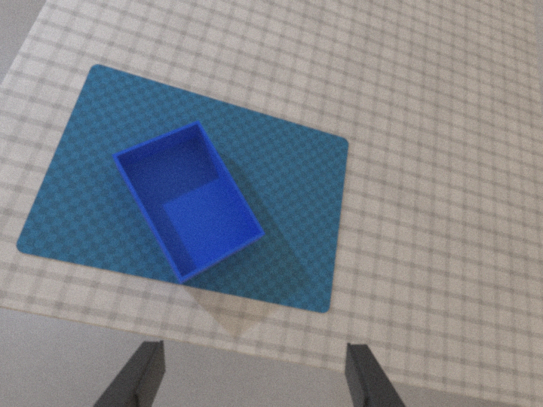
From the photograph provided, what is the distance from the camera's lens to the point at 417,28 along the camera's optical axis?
672 mm

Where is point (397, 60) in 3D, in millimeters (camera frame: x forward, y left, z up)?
(635, -225, 255)

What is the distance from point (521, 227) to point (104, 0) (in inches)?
29.46

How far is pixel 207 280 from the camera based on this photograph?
0.445 meters

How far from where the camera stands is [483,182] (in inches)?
23.78

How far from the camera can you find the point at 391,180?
0.559 metres

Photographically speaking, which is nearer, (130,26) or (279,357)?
(279,357)

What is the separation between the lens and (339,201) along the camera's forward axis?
1.716ft

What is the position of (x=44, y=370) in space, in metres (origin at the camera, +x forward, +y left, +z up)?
(1.040, 0.663, -0.487)

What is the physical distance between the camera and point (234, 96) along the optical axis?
53.1 cm

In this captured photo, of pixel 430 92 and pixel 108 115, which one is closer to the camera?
pixel 108 115

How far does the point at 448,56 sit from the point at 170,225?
0.593 m

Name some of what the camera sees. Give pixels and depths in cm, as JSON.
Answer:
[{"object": "tray", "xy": [188, 200], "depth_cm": 46.5}]

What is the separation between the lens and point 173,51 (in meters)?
0.527

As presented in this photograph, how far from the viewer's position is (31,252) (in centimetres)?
40.6

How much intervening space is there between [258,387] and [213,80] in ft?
3.332

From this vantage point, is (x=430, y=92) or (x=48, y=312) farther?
(x=430, y=92)

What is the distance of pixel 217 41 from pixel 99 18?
17.0cm
